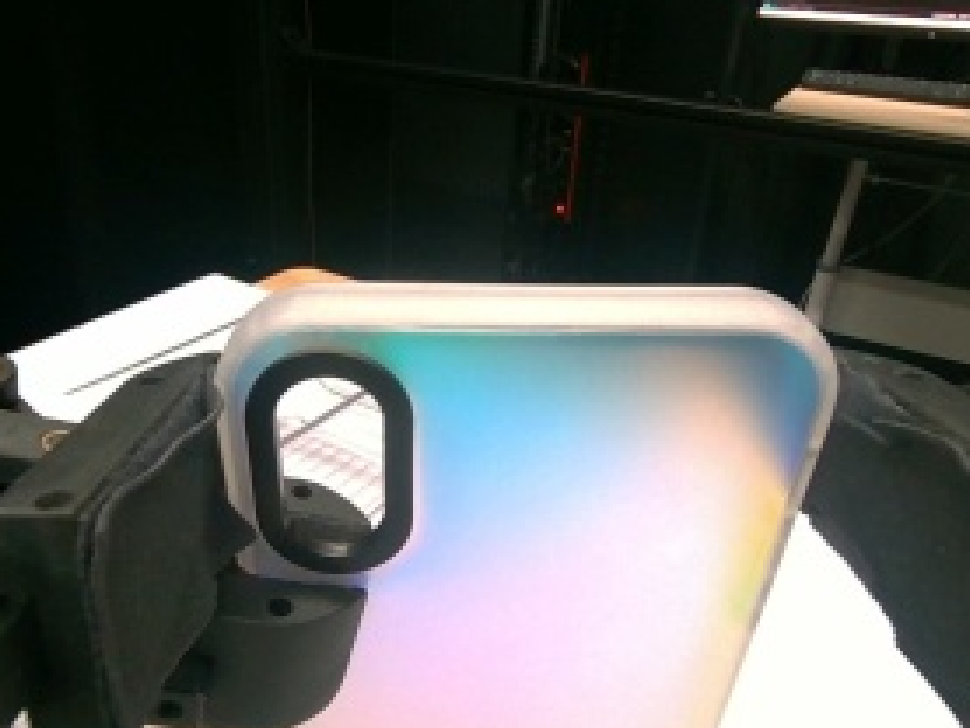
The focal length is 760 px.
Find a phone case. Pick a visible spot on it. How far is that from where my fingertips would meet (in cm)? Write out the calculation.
Where the fingertips would meet: at (513, 404), depth: about 11.2 cm
Phone case: at (607, 414), depth: about 8.5 cm
Ahead = object depth - fingertip depth = 8.5 - 11.2 = -2.7 cm
Right of the fingertips: about 0.8 cm
Down from the fingertips: about -0.1 cm
Straight-line distance = sqrt(ahead^2 + right^2 + down^2) = sqrt((-2.7)^2 + 0.8^2 + (-0.1)^2) = 2.8 cm
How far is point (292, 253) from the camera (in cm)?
147.1
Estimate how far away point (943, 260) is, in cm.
160.4
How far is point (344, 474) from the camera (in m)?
0.382
